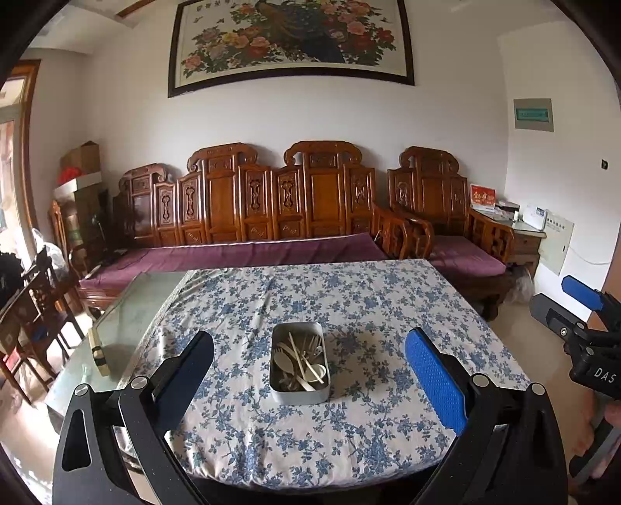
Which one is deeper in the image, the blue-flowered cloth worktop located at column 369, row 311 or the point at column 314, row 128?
The point at column 314, row 128.
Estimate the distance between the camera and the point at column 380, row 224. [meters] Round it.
Approx. 1.5 m.
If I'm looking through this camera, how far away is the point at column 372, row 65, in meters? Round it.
Approx. 1.2 m.
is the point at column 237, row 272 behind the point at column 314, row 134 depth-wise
No.
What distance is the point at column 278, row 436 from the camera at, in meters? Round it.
Approx. 0.4 m.
